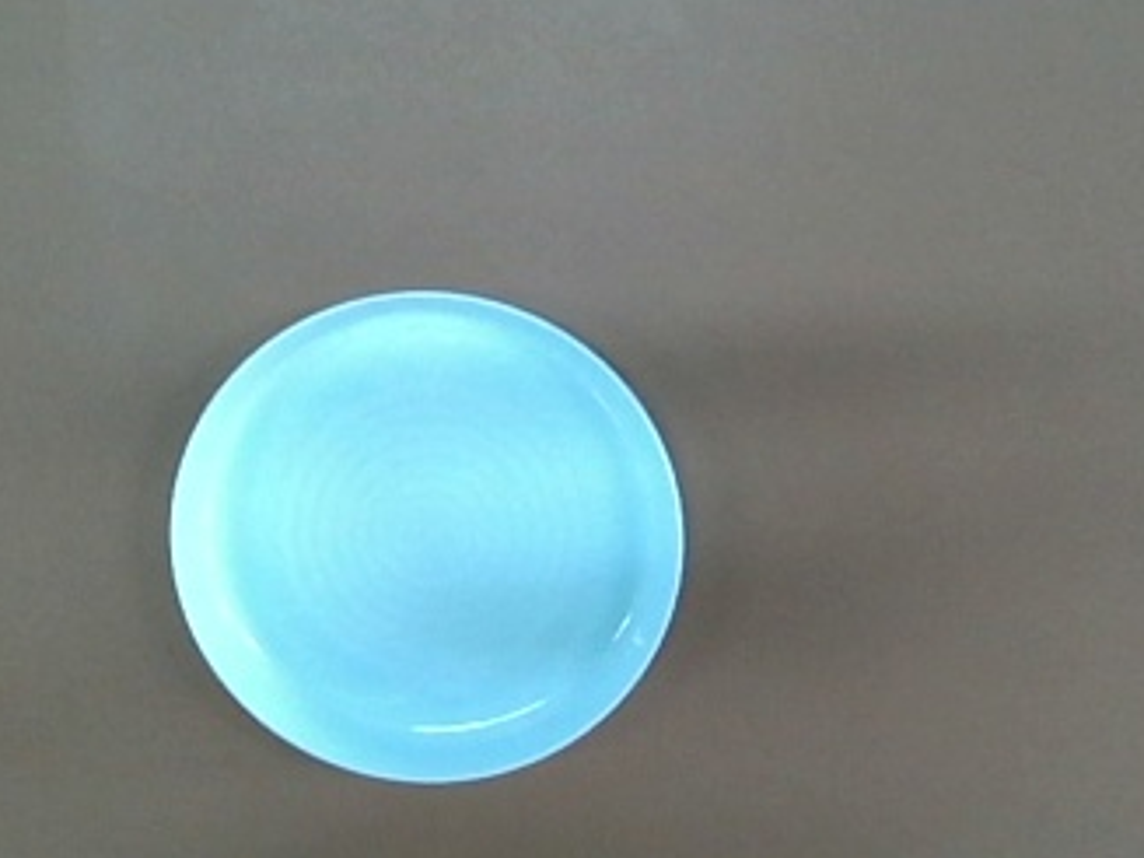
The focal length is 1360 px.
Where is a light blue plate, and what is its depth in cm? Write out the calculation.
Position in the image: (425, 502)
Edges: (173, 539), (680, 539)
Size in pixels = 680 − 173 = 507 px
True size ≈ 18.3 cm
Depth = focal length × true size / size in pixels = 1360 × 18.3 / 507 = 49.1 cm
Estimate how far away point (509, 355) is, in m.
0.49
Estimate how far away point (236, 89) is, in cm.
46.8
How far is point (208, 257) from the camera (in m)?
0.48
